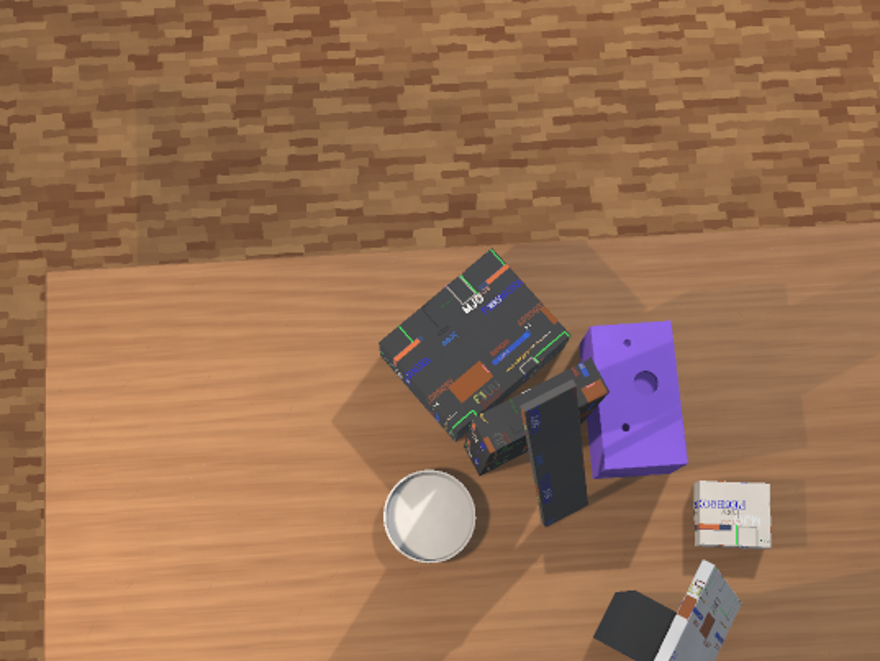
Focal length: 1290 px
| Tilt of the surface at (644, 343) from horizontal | 0° |
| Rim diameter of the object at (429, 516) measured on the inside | 8.0 cm |
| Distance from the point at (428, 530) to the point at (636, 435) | 21.0 cm |
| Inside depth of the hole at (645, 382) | 0.7 cm |
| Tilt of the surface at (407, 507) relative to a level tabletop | 0° |
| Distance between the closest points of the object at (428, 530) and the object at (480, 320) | 3.1 cm |
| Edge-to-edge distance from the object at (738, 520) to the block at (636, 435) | 2.3 cm |
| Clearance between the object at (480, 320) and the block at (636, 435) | 1.5 cm |
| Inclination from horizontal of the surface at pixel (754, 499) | 0° |
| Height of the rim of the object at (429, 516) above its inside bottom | 1.2 cm |
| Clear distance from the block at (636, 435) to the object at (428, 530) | 11.3 cm |
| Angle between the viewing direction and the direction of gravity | 12° |
